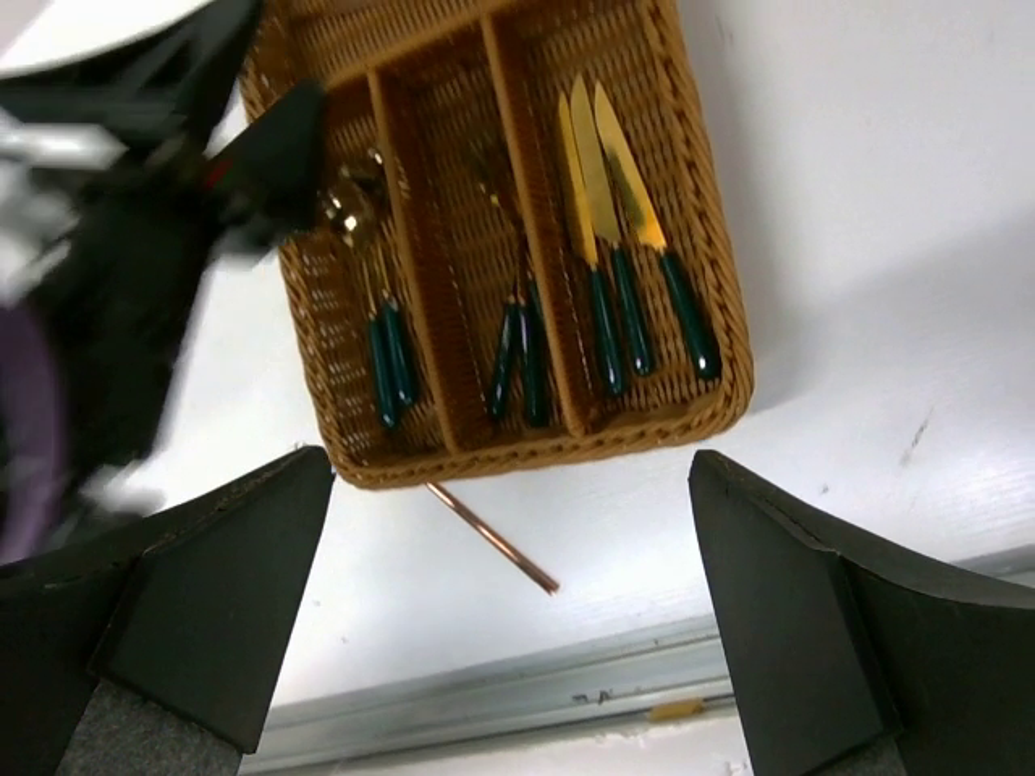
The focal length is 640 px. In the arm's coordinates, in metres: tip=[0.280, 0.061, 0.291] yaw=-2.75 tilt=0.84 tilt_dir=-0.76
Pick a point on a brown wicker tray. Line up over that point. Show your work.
Brown wicker tray: at (393, 60)
Going straight down, the gripper lands at: (701, 369)
Gap right in the picture: about -0.188 m
Gap up in the picture: about 0.191 m
Picture right, in the arm's axes = (cos(yaw), sin(yaw)) = (cos(-2.75), sin(-2.75)) = (-0.924, -0.382)
Picture up, in the arm's axes = (-sin(yaw), cos(yaw)) = (0.382, -0.924)
Move = gap right * picture right + gap up * picture up = -0.188 * (-0.924, -0.382) + 0.191 * (0.382, -0.924) = (0.247, -0.105) m
Goal = tip + move = (0.280, 0.061) + (0.247, -0.105) = (0.527, -0.044) m
Length of the move = sqrt(0.247^2 + (-0.105)^2) = 0.268 m
Lined up before moving (within 0.02 m)? 0.268 >= 0.02, so no
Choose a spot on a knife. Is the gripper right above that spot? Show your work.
Knife: at (699, 335)
Going straight down, the gripper lands at: (701, 369)
Gap right in the picture: about -0.001 m
Gap up in the picture: about 0.020 m
Picture right, in the arm's axes = (cos(yaw), sin(yaw)) = (cos(-2.75), sin(-2.75)) = (-0.924, -0.382)
Picture up, in the arm's axes = (-sin(yaw), cos(yaw)) = (0.382, -0.924)
Move = gap right * picture right + gap up * picture up = -0.001 * (-0.924, -0.382) + 0.020 * (0.382, -0.924) = (0.009, -0.018) m
Goal = tip + move = (0.280, 0.061) + (0.009, -0.018) = (0.289, 0.043) m
Length of the move = sqrt(0.009^2 + (-0.018)^2) = 0.02012 m
Lined up (within 0.02 m)? 0.02012 >= 0.02, so no
